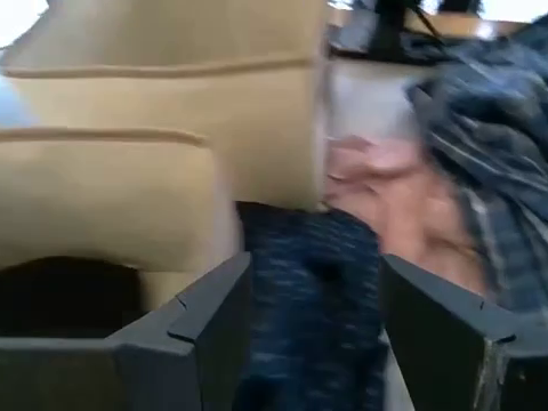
In three-dimensional space, how far apart are the navy garment at [311, 314] and pixel [95, 335]? (in inches) Answer: 8.8 inches
Between the navy garment at [311, 314] and pixel [231, 65], which is nearer the lens? Answer: The navy garment at [311, 314]
Estimate the distance from the camera to pixel [153, 109]. (in inches) Answer: 12.9 inches
depth from camera for pixel [201, 314]
(in inches) Answer: 2.7 inches
Distance of pixel [303, 80] from the lens? (in inches) Answer: 11.5 inches
Quick one: depth of pixel [420, 42]? (in inches) Answer: 25.0 inches
What is the Euclidean distance between pixel [303, 80] and pixel [153, 109]? (in inches) Answer: 5.3 inches
